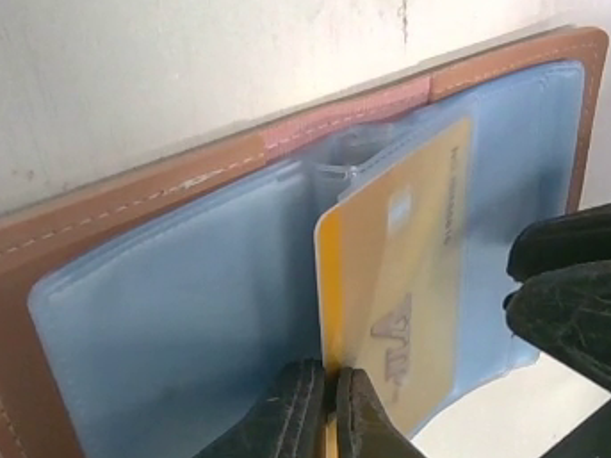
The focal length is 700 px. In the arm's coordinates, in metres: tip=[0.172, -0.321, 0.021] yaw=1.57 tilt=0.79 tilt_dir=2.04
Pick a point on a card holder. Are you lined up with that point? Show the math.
Card holder: pixel (164, 328)
Where the gripper would land if it went straight down: (298, 347)
Offset right in the image ~ -0.033 m
Offset up in the image ~ 0.024 m
Image right, in the arm's axes = (cos(yaw), sin(yaw)) = (cos(1.57), sin(1.57)) = (0.001, 1.000)
Image up, in the arm's axes = (-sin(yaw), cos(yaw)) = (-1.000, 0.001)
Move = offset right * image right + offset up * image up = -0.033 * (0.001, 1.000) + 0.024 * (-1.000, 0.001) = (-0.024, -0.033) m
Target = tip + move = (0.172, -0.321) + (-0.024, -0.033) = (0.148, -0.354) m
Length of the move = sqrt((-0.024)**2 + (-0.033)**2) = 0.041 m
Lined up (within 0.02 m)? 0.041 >= 0.02, so no
